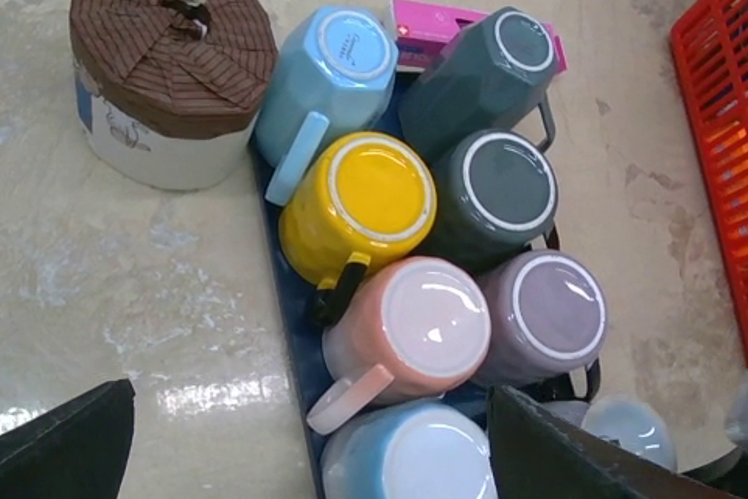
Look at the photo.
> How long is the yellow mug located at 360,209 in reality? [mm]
~114 millimetres.
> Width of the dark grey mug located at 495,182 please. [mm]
~81 millimetres.
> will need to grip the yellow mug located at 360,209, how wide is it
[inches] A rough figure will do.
~3 inches.
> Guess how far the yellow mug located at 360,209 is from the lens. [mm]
~367 millimetres.
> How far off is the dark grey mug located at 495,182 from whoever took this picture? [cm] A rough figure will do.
~40 centimetres.
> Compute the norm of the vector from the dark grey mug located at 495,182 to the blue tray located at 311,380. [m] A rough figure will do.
~0.18 metres.
